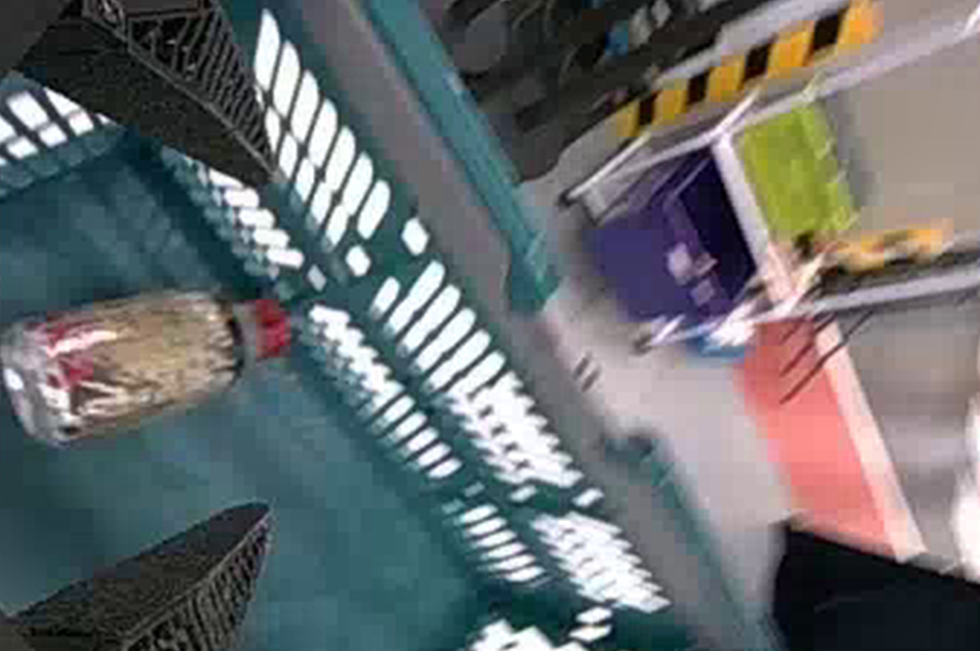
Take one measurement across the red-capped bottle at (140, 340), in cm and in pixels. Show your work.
Physical span ≈ 6.2 cm
Edges: (130, 296), (157, 412)
Apparent span = √((157 − 130)² + (412 − 296)²) = 119 px
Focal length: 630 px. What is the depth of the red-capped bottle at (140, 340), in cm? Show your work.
Distance from the camera = focal length × physical span ÷ apparent span = 630 × 6.2 ÷ 119 = 32.8 cm
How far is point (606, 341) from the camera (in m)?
2.125
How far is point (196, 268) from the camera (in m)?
0.400
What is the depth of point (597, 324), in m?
2.101
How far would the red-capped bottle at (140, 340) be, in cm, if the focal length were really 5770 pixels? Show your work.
Distance from the camera = focal length × physical span ÷ apparent span = 5770 × 6.2 ÷ 119 = 300.6 cm
